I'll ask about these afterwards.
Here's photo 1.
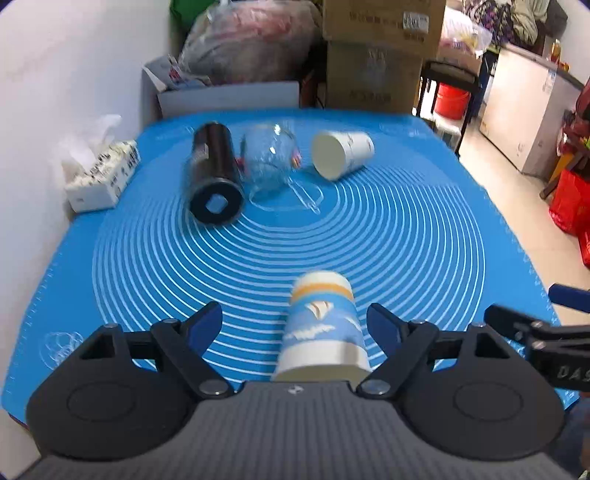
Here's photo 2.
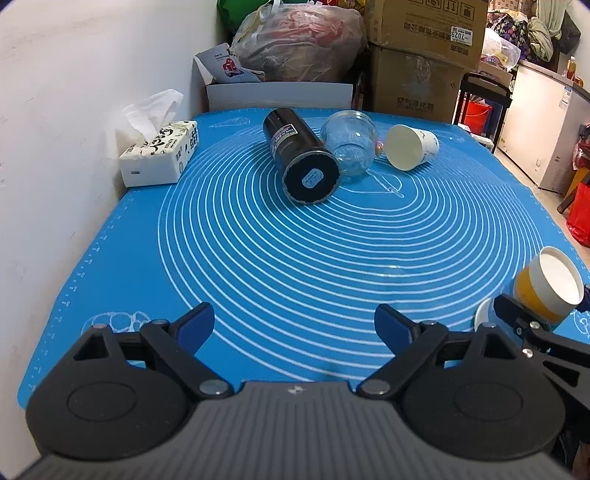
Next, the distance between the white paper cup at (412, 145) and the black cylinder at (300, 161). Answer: 18.8cm.
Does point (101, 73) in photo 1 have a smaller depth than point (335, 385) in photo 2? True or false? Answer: False.
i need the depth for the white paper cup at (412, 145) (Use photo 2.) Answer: 35.7cm.
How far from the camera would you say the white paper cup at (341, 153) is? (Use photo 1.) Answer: 35.6cm.
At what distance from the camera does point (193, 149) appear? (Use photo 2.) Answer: 41.6cm.
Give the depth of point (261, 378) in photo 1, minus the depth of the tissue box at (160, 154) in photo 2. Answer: -11.8cm.
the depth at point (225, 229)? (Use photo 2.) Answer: 28.5cm.
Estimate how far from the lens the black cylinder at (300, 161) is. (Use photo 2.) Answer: 27.9cm.
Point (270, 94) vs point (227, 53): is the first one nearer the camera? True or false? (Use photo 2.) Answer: False.
